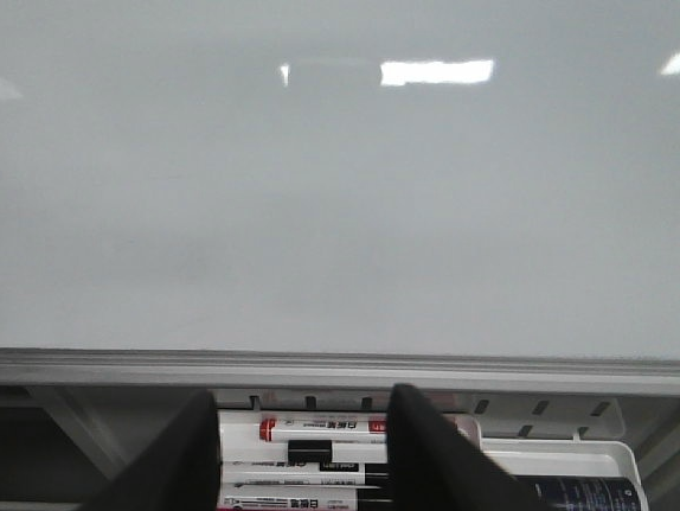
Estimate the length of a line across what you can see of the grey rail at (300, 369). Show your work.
Actual span ≈ 1.5 cm
Edges: (300, 385), (301, 354)
Span in the image = √((301 − 300)² + (385 − 354)²) = 31 px
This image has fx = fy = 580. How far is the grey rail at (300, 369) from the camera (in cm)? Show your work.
Depth = focal length × actual span ÷ span in the image = 580 × 1.5 ÷ 31 = 28.1 cm
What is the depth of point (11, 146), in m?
0.256
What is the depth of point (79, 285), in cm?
28.4
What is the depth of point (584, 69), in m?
0.225
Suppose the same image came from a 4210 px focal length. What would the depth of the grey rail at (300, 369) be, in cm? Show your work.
Depth = focal length × actual span ÷ span in the image = 4210 × 1.5 ÷ 31 = 203.7 cm
